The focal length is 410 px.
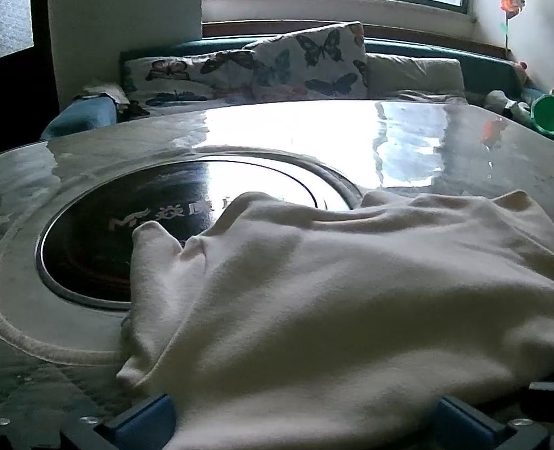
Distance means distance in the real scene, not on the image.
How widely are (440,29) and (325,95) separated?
5.120 feet

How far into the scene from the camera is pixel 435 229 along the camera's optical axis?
249 millimetres

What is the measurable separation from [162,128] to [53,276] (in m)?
0.339

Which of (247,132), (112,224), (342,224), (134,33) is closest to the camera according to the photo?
(342,224)

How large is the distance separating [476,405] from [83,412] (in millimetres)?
182

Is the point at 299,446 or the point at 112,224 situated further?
the point at 112,224

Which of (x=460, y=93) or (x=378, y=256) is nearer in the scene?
(x=378, y=256)

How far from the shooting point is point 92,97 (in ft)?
4.905

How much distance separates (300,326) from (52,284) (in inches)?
7.22

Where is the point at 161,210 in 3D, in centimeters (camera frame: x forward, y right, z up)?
(33.2, -9.7, 1.4)

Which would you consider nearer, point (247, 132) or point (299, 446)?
point (299, 446)

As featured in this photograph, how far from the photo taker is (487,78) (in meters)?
2.163

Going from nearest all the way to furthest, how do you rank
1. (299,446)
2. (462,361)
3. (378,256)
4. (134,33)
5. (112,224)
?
1. (299,446)
2. (462,361)
3. (378,256)
4. (112,224)
5. (134,33)

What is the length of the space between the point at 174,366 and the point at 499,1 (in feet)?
10.793

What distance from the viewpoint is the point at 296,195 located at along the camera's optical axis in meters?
0.349

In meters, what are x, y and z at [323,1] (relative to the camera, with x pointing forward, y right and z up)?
(2.461, 0.278, 1.553)

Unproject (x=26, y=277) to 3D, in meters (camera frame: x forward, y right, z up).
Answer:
(0.254, -0.184, -0.030)

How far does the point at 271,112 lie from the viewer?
595mm

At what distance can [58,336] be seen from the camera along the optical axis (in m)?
0.201

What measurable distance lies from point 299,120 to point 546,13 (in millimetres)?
2569

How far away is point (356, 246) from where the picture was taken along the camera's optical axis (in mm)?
217

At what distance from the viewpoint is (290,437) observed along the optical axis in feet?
0.430

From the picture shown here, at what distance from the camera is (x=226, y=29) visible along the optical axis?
212.5 centimetres
